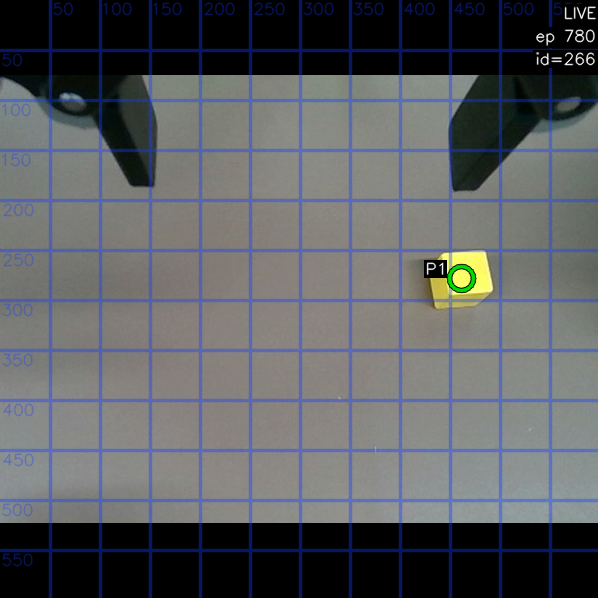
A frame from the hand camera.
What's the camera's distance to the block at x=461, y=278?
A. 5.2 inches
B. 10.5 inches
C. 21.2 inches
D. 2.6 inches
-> C.
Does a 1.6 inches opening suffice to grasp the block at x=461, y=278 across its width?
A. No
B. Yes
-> A.
